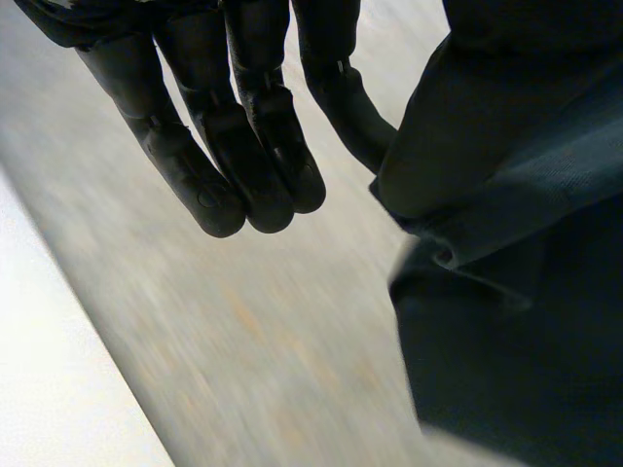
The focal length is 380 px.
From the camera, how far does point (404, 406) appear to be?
0.552m

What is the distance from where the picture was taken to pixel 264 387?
1.942ft

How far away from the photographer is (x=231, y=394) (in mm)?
602

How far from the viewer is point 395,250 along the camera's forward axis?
1.849 ft

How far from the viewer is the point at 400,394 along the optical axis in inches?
21.79
